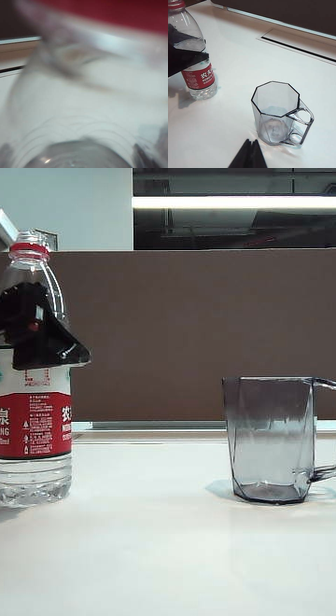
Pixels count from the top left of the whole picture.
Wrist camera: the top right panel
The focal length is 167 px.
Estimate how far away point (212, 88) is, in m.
0.395
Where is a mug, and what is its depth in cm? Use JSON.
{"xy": [275, 111], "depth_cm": 33.6}
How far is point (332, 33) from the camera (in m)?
0.604
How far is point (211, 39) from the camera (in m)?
0.621
